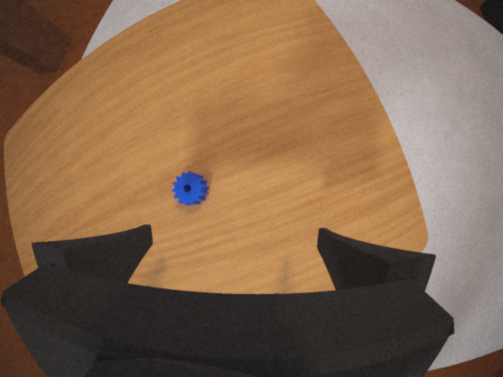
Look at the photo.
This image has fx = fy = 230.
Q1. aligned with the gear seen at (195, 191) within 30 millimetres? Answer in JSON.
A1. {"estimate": false}

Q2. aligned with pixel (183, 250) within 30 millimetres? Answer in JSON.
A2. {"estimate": false}

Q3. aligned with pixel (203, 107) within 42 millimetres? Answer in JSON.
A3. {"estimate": false}

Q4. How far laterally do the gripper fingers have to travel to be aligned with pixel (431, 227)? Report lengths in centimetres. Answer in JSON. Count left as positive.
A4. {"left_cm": -20.9}

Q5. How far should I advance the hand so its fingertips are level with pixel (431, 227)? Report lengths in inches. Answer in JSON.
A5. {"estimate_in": 2.1}

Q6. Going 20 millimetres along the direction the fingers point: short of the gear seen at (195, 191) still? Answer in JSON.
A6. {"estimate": true}

